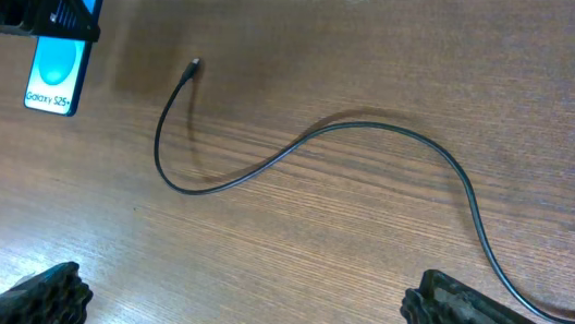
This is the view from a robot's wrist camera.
- left or right to line up w/ the phone?
- left
- What's the distance from my viewpoint to the phone? Report lengths in metres.
- 0.355 m
- My camera shows the phone; should I move up or down in this frame to point straight at it?
- up
